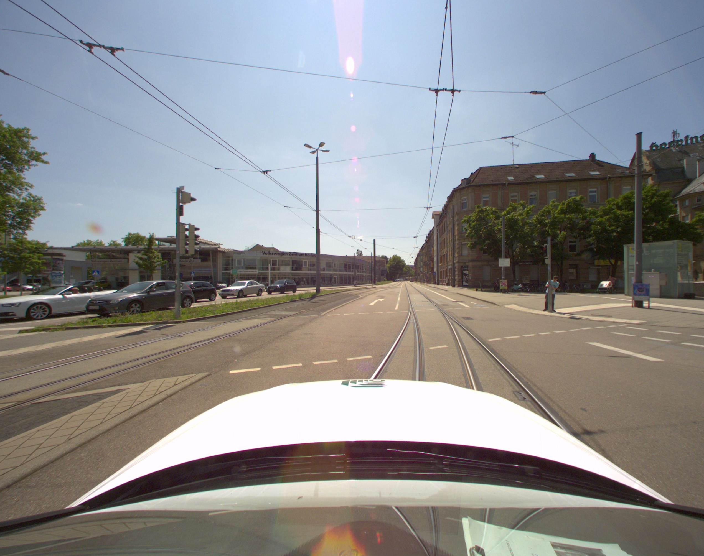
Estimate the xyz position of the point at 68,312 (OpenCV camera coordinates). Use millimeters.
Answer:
(-12105, 1460, 11863)

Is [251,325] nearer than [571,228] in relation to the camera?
Yes

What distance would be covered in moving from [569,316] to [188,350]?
14.2 metres

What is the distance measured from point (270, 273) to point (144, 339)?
149ft

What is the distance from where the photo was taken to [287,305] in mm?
16075

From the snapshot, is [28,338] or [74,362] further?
[28,338]

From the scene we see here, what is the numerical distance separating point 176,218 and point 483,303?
1751cm

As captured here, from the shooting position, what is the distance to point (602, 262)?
36.4 meters

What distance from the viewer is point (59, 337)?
7147 millimetres

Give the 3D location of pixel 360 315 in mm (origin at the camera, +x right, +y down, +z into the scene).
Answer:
(372, 1572, 11429)

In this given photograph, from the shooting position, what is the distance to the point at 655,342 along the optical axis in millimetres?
6326

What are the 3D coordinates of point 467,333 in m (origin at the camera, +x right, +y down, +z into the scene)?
(3.36, 1.57, 7.70)

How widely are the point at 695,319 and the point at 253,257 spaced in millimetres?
54848

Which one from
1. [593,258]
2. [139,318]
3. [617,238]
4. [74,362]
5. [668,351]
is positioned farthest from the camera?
[593,258]

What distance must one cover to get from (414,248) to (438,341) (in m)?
28.9

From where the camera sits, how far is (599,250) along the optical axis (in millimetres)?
30259

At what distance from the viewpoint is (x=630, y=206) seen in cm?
2827

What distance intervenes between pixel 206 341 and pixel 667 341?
11.6 m

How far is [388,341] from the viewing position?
6693 millimetres

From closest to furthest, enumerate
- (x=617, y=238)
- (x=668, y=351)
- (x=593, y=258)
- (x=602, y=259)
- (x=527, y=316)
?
(x=668, y=351) → (x=527, y=316) → (x=617, y=238) → (x=602, y=259) → (x=593, y=258)

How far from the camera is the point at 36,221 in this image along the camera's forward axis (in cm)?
2690

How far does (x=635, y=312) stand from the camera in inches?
480

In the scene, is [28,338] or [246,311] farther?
[246,311]
